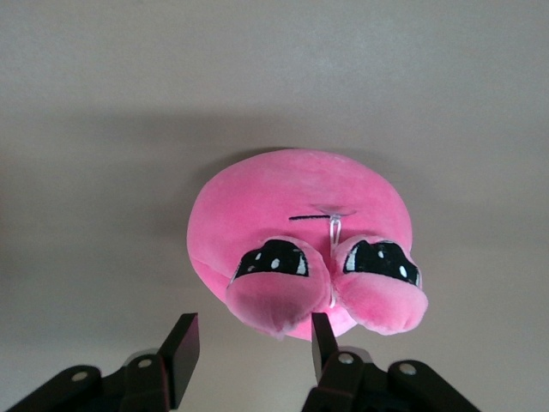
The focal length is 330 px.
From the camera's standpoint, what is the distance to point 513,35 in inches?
11.63

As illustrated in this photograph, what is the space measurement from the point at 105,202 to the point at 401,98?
1.038ft

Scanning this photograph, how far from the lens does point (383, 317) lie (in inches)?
6.74

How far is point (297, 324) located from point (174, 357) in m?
0.065

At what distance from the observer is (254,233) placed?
21.2 cm

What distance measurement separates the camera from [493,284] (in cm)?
38.1

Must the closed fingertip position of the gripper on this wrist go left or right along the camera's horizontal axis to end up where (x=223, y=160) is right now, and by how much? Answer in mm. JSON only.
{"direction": "left", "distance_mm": 42}

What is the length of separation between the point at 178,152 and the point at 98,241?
139 mm

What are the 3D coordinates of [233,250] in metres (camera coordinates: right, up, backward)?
(-0.028, -0.028, -0.218)

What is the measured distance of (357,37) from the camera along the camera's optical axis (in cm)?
29.6

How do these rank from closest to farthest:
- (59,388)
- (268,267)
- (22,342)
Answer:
(59,388) < (268,267) < (22,342)

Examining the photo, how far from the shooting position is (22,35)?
295 mm

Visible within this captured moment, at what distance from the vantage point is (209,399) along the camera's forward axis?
1.443ft

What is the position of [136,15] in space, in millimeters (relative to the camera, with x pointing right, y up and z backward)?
(-123, 170, -290)

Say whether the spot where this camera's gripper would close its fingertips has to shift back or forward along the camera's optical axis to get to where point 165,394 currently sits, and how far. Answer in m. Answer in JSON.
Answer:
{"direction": "back", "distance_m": 0.071}

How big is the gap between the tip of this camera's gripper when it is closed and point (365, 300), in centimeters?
5.9

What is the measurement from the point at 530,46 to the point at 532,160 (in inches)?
4.23

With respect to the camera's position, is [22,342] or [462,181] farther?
[22,342]

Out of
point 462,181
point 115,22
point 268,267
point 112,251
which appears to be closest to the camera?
point 268,267

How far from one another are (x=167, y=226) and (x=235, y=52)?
188mm

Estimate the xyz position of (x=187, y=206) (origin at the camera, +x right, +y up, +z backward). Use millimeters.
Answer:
(-94, 1, -349)

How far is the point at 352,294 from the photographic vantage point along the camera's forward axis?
17.5cm

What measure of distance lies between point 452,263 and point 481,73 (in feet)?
0.655

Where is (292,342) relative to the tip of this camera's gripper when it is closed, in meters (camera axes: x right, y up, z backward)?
(0.030, -0.106, -0.244)

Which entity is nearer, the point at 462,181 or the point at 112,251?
the point at 462,181

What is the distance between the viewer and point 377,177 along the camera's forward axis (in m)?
0.264
